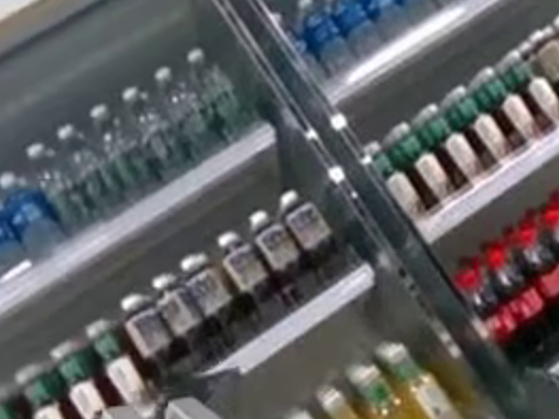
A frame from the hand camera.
Q1. What's the depth of the surface at <222, 349> in this frame? [meters]
A1. 1.32 metres.

Q2. Tell me whether the surface at <523, 215> is closer to the camera than the surface at <343, 203>. Write 1 for yes and 0 for no.
A2. 0

Q3. depth of the surface at <373, 277>
[meters]
A3. 1.33 metres.

Q4. What depth does the camera see the surface at <449, 356> at? [meters]
A4. 1.20 metres.

Q5. distance from camera to the surface at <283, 96>? [meters]
A5. 1.37 metres.

Q6. How long would a straight line from the surface at <222, 349> to the surface at <213, 183> be? [meters]
A6. 0.36 metres.

Q7. Estimate depth: the surface at <213, 183>. [meters]
A7. 1.48 metres.

